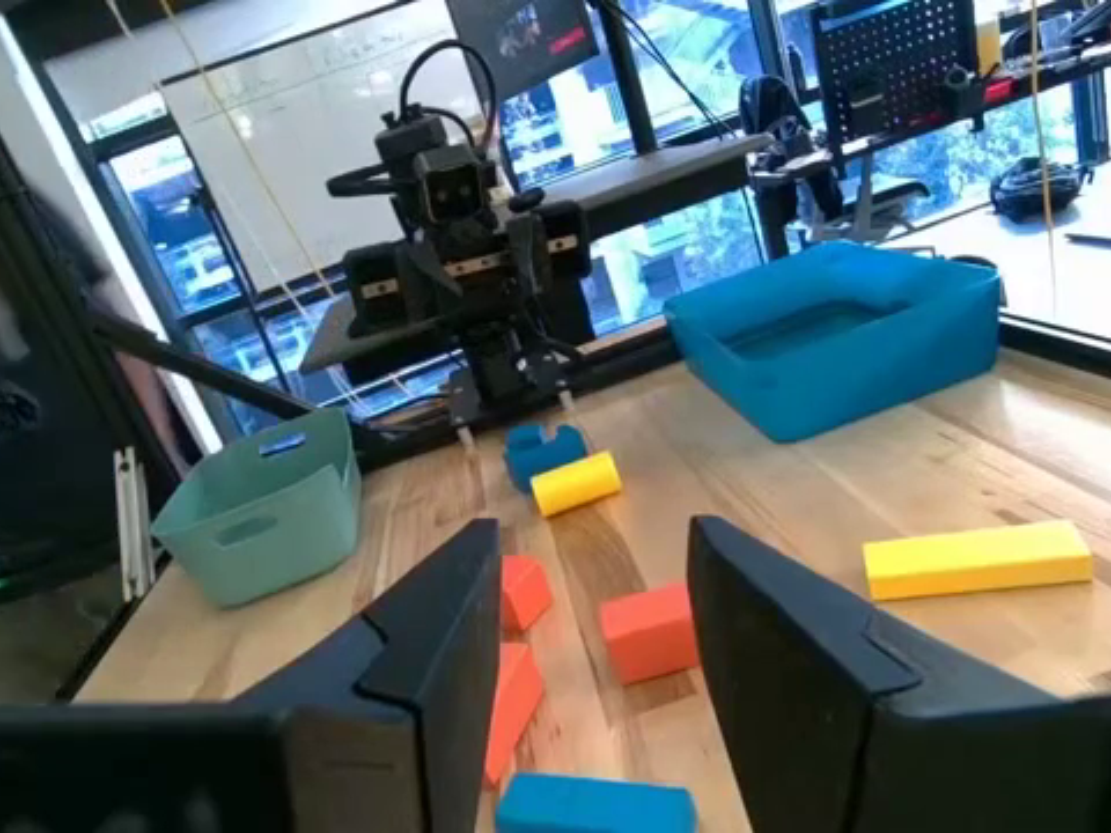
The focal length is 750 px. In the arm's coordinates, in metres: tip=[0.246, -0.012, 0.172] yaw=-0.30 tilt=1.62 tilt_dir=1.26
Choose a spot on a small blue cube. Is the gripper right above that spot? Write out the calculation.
Small blue cube: pixel (552, 801)
Going straight down, the gripper lands: below the image
Error right in the image ≈ -0.060 m
Error up in the image ≈ 0.135 m
Image right, in the arm's axes = (cos(yaw), sin(yaw)) = (cos(-0.30), sin(-0.30)) = (0.955, -0.296)
Image up, in the arm's axes = (-sin(yaw), cos(yaw)) = (0.296, 0.955)
Move = error right × image right + error up × image up = -0.060 × (0.955, -0.296) + 0.135 × (0.296, 0.955) = (-0.017, 0.147) m
Goal = tip + move = (0.246, -0.012) + (-0.017, 0.147) = (0.229, 0.135) m
Length of the move = √((-0.017)² + 0.147²) = 0.148 m
Lined up (within 0.02 m)? 0.148 ≥ 0.02, so no
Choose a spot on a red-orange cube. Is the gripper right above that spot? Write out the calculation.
Red-orange cube: pixel (644, 616)
Going straight down, the gripper lands: below the image
Error right in the image ≈ -0.006 m
Error up in the image ≈ 0.213 m
Image right, in the arm's axes = (cos(yaw), sin(yaw)) = (cos(-0.30), sin(-0.30)) = (0.955, -0.296)
Image up, in the arm's axes = (-sin(yaw), cos(yaw)) = (0.296, 0.955)
Move = error right × image right + error up × image up = -0.006 × (0.955, -0.296) + 0.213 × (0.296, 0.955) = (0.057, 0.205) m
Goal = tip + move = (0.246, -0.012) + (0.057, 0.205) = (0.303, 0.193) m
Length of the move = √(0.057² + 0.205²) = 0.213 m
Lined up (within 0.02 m)? 0.213 ≥ 0.02, so no
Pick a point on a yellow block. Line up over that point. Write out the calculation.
Yellow block: pixel (1035, 554)
Going straight down, the gripper lands: below the image
Error right in the image ≈ 0.169 m
Error up in the image ≈ 0.200 m
Image right, in the arm's axes = (cos(yaw), sin(yaw)) = (cos(-0.30), sin(-0.30)) = (0.955, -0.296)
Image up, in the arm's axes = (-sin(yaw), cos(yaw)) = (0.296, 0.955)
Move = error right × image right + error up × image up = 0.169 × (0.955, -0.296) + 0.200 × (0.296, 0.955) = (0.221, 0.141) m
Goal = tip + move = (0.246, -0.012) + (0.221, 0.141) = (0.467, 0.129) m
Length of the move = √(0.221² + 0.141²) = 0.262 m
Lined up to begin with (within 0.02 m)? 0.262 ≥ 0.02, so no
